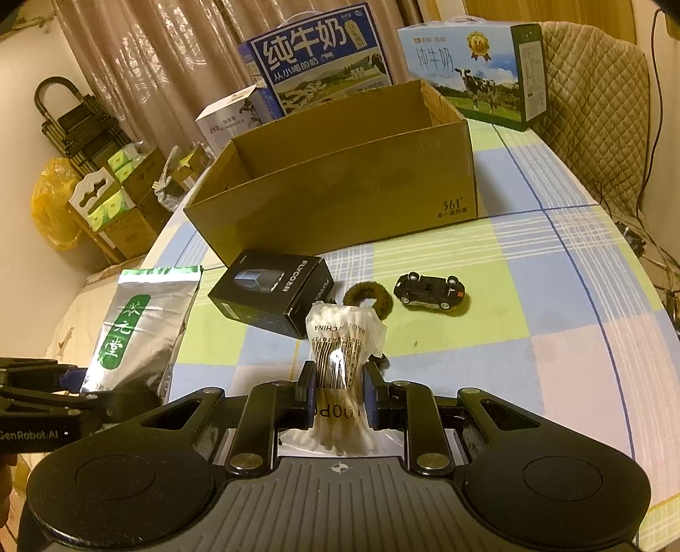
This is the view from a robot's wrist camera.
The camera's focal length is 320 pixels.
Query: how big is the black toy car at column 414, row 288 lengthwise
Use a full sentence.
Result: Lengthwise, the black toy car at column 414, row 288 comes in at around 67 mm.
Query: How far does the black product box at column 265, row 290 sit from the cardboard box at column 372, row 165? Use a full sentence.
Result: The distance separating the cardboard box at column 372, row 165 and the black product box at column 265, row 290 is roughly 168 mm.
